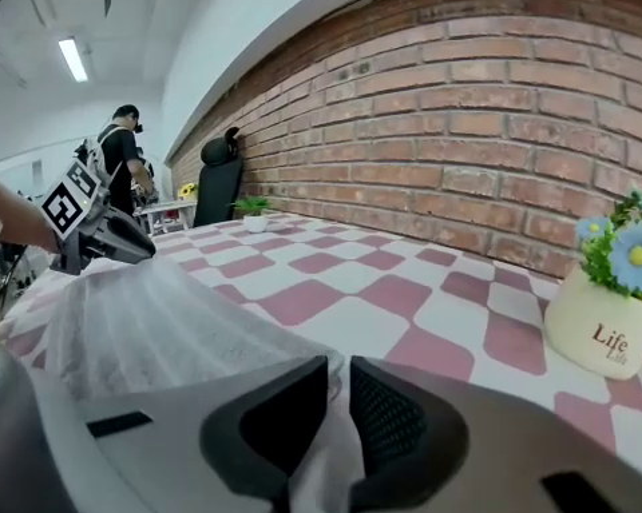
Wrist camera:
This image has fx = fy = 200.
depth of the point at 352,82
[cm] ~45.6cm
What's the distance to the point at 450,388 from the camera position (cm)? ~6.1cm
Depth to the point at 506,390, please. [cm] ~9.4cm
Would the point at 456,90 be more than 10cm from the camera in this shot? Yep
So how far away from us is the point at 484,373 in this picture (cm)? ~11.3cm
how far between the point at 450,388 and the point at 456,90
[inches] ~20.2in
